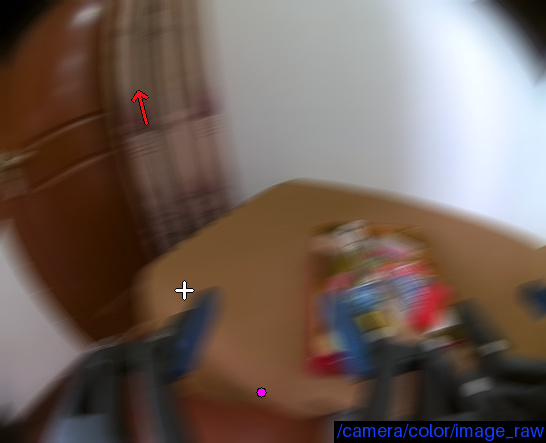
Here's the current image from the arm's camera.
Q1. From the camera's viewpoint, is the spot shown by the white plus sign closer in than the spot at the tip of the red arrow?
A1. yep

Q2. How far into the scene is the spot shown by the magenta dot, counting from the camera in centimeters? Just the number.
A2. 21.0

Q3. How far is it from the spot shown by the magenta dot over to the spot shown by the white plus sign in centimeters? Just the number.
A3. 23.3

